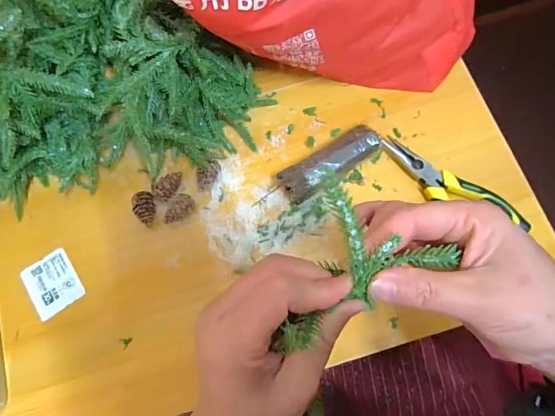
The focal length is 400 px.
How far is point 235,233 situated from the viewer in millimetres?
403

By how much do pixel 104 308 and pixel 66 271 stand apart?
0.057 m

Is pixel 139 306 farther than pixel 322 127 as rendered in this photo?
No

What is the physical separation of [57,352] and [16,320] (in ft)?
0.179

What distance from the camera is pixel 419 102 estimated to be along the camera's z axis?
443 millimetres

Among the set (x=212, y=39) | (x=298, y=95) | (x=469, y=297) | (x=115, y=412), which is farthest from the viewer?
(x=298, y=95)

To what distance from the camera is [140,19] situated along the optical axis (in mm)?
375

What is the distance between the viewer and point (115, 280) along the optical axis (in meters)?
0.398

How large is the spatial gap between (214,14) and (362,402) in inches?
15.77

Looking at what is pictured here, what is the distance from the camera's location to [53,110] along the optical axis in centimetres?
40.4

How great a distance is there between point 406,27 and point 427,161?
0.441ft

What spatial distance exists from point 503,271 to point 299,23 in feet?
0.876

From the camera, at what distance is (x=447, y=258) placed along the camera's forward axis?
0.194 m

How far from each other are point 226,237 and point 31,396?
235 mm

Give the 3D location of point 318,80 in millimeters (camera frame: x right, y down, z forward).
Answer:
(48, -149, 462)

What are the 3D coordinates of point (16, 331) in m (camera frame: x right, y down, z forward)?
(-0.257, 0.122, 0.389)

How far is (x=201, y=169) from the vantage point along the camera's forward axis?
411 millimetres

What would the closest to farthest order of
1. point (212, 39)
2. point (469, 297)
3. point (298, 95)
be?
point (469, 297), point (212, 39), point (298, 95)

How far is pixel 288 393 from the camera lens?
189 mm

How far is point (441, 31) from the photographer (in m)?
0.404

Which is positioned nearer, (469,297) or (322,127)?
(469,297)

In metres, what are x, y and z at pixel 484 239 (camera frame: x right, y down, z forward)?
(0.099, 0.015, 0.190)
